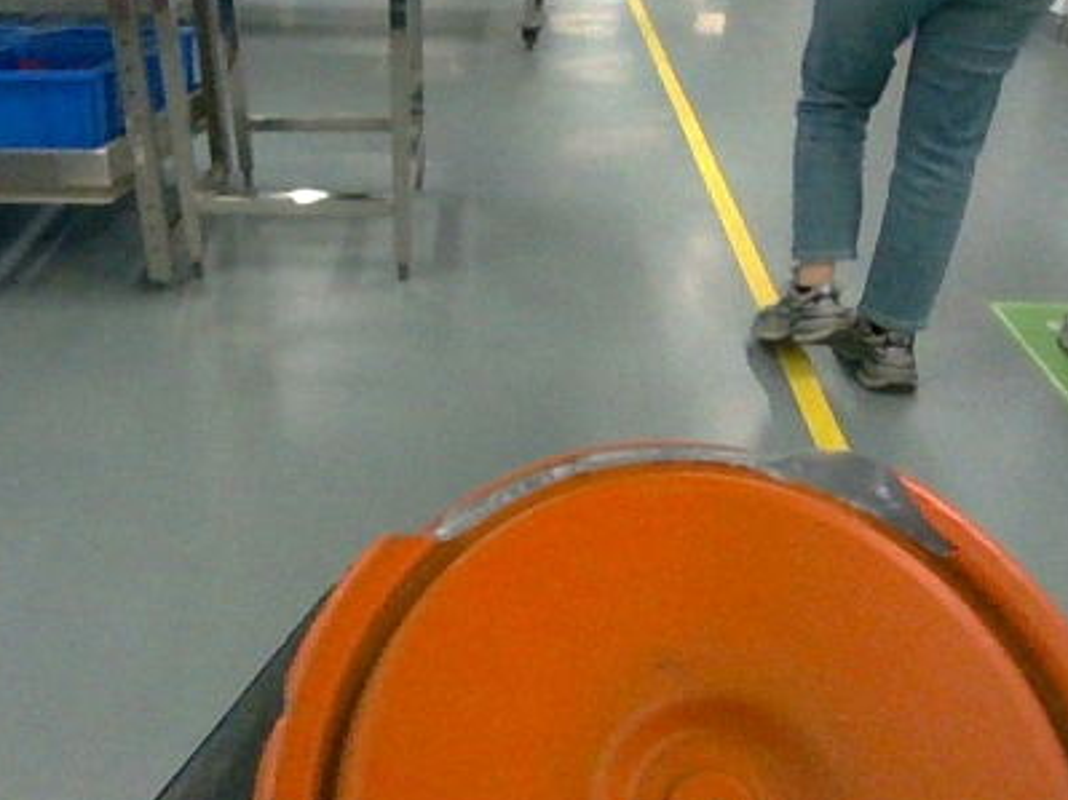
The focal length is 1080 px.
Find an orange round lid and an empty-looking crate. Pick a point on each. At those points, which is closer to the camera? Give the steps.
Orange round lid: at (681, 723), depth ~ 6.9 cm
Empty-looking crate: at (46, 92), depth ~ 204.5 cm
Compare the depths: 6.9 < 204.5
Closer: orange round lid
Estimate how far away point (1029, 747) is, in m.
0.07
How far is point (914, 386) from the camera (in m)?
2.02
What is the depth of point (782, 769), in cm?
6.7
